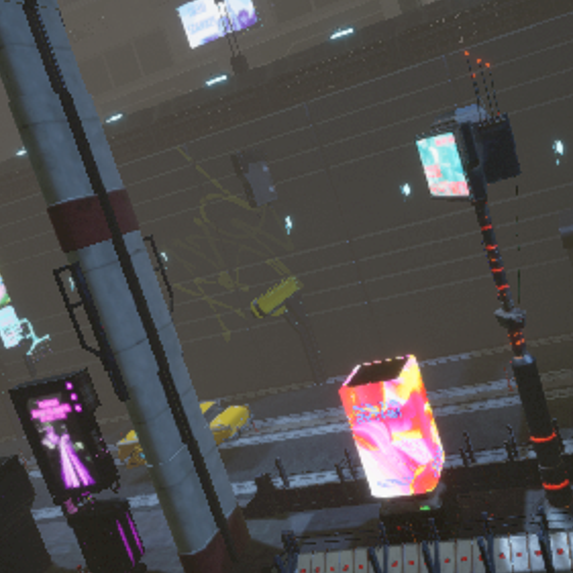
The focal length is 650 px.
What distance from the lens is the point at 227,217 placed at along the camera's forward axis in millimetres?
29708

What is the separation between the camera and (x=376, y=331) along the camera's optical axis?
28.6 metres

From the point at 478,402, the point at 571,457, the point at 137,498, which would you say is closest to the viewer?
the point at 571,457

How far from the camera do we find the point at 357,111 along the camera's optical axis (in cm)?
2599

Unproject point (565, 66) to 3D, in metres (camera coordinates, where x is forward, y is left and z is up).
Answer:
(22.56, -10.30, 8.12)

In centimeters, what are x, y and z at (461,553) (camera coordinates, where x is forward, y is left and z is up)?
(1396, -384, -572)

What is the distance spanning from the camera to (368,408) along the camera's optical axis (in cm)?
2499

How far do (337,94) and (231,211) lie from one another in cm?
710

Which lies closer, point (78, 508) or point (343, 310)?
point (78, 508)

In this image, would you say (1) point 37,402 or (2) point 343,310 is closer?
(1) point 37,402

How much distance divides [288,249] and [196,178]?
5.24 meters

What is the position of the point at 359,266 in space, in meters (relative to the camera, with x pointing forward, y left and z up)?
(27.83, -3.28, 0.94)

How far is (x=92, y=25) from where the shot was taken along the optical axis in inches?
1977

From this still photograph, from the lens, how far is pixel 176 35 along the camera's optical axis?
44461mm

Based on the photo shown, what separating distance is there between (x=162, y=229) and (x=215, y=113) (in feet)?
19.5

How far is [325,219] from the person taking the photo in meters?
28.1

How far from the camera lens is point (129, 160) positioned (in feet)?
102

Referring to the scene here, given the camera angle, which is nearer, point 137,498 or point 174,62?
point 137,498

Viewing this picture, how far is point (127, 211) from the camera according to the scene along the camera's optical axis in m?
16.9

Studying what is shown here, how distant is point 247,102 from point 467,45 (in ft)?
32.1

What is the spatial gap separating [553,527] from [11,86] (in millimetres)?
15614

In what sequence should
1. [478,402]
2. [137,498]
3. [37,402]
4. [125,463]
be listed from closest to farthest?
[37,402]
[478,402]
[137,498]
[125,463]

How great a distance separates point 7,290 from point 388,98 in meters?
22.0
